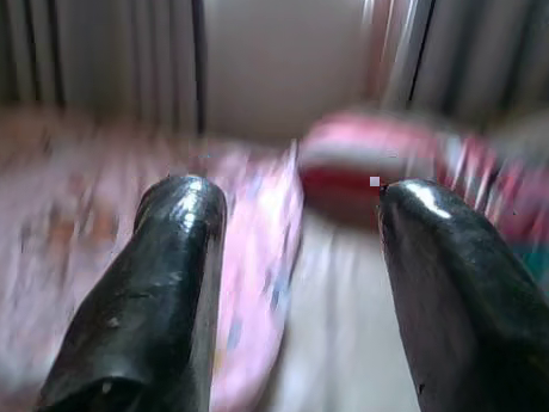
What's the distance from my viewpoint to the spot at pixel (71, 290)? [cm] 73.1 cm or so.
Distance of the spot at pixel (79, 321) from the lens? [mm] Depth: 65 mm.
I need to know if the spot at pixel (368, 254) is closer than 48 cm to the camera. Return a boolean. False
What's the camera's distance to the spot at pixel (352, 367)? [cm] Depth: 66.3 cm.
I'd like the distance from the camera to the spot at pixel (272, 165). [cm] It's 119.0 cm away.
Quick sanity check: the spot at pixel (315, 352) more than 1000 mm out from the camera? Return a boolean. False
